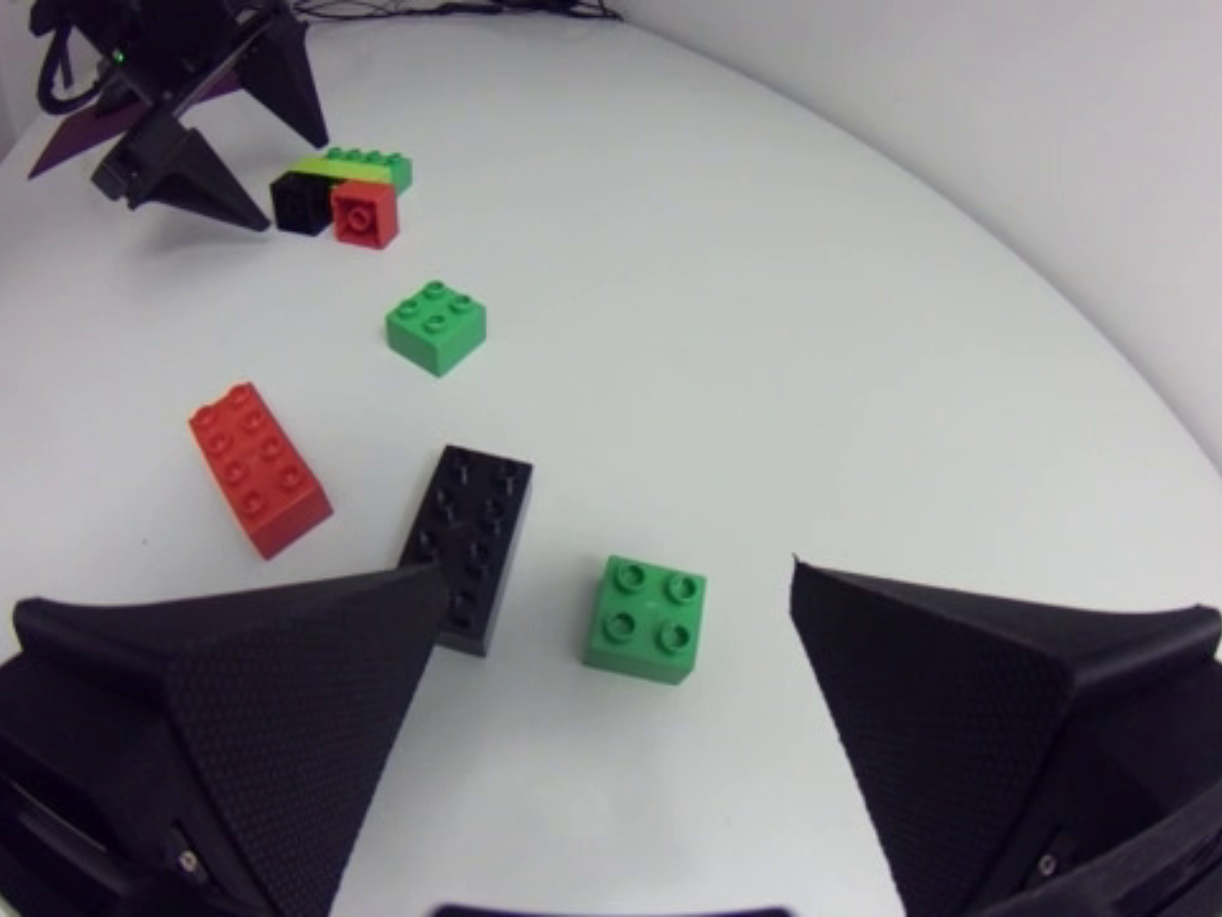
<question>would the single green brick at (645, 612) be more than 1.8 inches across</question>
<answer>No.</answer>
